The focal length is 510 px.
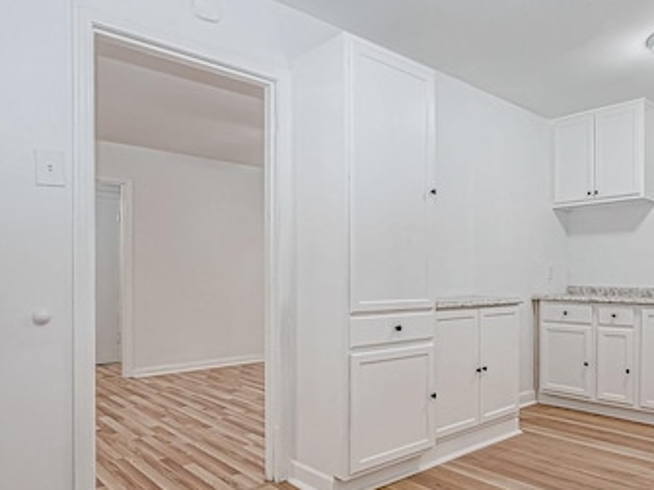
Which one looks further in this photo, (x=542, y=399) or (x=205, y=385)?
(x=205, y=385)

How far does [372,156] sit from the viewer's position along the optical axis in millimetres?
2636

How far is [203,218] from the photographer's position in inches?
249

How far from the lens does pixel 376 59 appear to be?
2.66 meters

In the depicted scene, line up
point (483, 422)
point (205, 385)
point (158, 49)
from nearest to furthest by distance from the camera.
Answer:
point (158, 49), point (483, 422), point (205, 385)

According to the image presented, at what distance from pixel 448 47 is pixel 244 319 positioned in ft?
14.4

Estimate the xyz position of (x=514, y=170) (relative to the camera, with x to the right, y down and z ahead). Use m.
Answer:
(1.62, -0.64, 4.23)

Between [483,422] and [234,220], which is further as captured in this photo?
[234,220]

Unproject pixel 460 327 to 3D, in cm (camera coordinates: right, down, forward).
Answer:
(84, 51, 309)

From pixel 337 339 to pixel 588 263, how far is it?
310 cm

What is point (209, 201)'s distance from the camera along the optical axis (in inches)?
251

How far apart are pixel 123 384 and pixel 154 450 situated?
7.57ft

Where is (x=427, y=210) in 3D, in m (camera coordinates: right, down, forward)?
(0.58, -0.19, 2.87)

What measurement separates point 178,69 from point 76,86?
0.61m

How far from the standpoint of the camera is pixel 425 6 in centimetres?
274

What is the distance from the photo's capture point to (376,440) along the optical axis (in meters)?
2.58

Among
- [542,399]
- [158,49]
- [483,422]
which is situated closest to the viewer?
[158,49]

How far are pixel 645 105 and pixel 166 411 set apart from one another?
15.0ft

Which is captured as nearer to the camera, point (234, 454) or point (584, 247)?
point (234, 454)

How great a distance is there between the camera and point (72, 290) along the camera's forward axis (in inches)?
85.1

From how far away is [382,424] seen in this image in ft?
8.56

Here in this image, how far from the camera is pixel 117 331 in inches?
266

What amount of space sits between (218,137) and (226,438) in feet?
10.0
